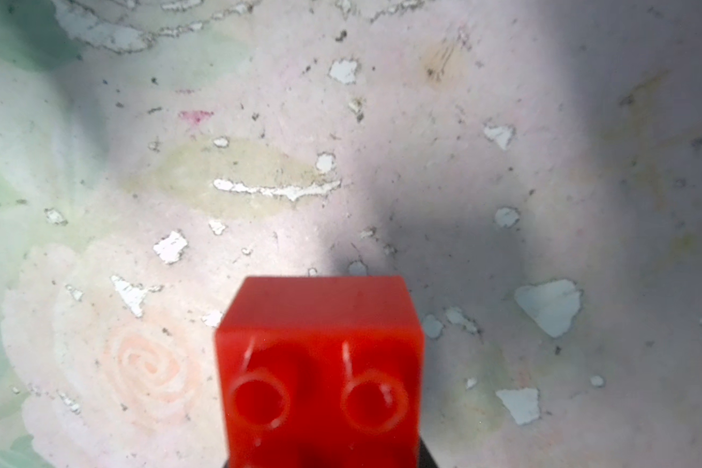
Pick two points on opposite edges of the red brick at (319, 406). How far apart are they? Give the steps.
Actual size ≈ 3.3 cm
Edges: (222, 406), (420, 406)
Size in pixels = 420 - 222 = 198 px
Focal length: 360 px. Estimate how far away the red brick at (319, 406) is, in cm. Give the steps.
Distance from the camera = focal length × actual size / size in pixels = 360 × 3.3 / 198 = 6.0 cm
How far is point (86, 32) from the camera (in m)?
0.110
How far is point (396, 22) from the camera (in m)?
0.102
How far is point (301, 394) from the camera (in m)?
0.060
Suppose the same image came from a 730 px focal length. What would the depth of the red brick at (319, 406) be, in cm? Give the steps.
Distance from the camera = focal length × actual size / size in pixels = 730 × 3.3 / 198 = 12.2 cm
